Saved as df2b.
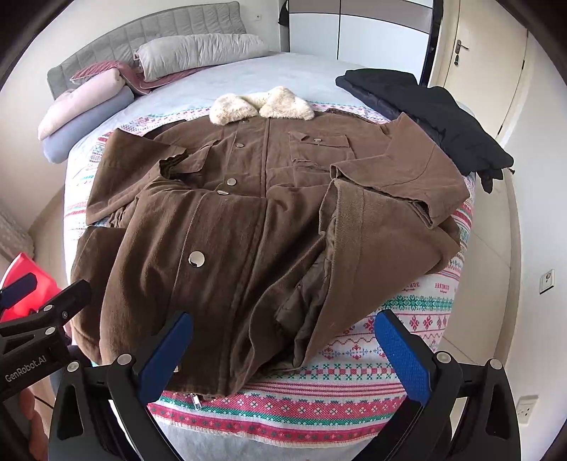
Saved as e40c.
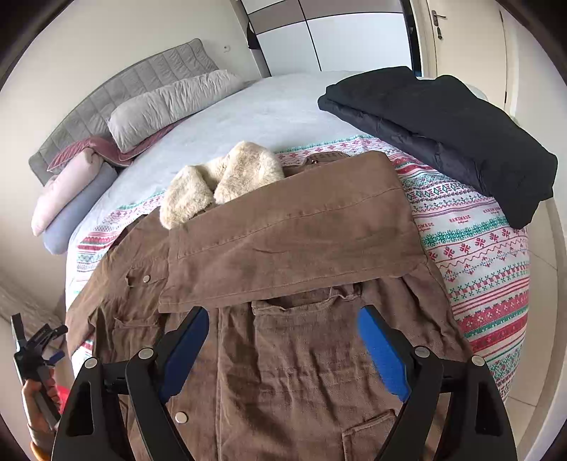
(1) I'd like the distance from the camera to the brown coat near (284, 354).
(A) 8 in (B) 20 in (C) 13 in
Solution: A
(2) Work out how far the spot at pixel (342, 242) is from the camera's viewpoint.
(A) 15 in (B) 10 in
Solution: B
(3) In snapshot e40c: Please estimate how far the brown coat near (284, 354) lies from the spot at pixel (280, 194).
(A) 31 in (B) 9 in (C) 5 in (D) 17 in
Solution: B
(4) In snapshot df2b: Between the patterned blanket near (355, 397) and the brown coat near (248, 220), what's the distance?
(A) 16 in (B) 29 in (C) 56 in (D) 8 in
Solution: D
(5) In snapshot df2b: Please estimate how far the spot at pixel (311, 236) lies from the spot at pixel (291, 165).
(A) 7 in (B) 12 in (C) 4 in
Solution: A
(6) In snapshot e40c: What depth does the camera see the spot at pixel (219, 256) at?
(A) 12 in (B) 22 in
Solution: A
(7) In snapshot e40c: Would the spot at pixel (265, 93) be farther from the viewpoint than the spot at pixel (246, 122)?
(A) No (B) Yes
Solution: B
